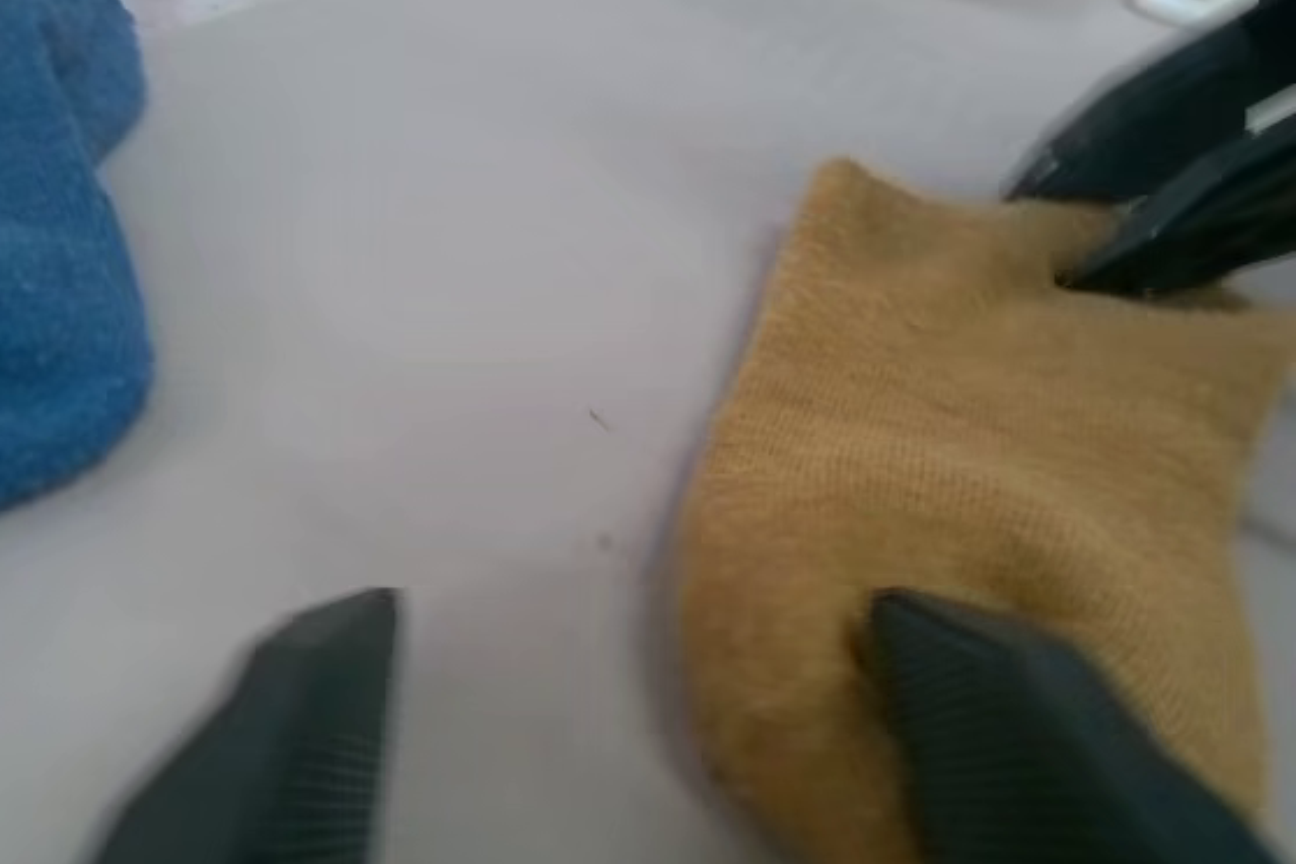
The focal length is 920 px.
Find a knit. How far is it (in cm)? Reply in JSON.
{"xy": [953, 426], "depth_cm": 13.8}
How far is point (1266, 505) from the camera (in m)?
0.142
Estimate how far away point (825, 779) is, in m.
0.095
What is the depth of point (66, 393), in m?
0.117
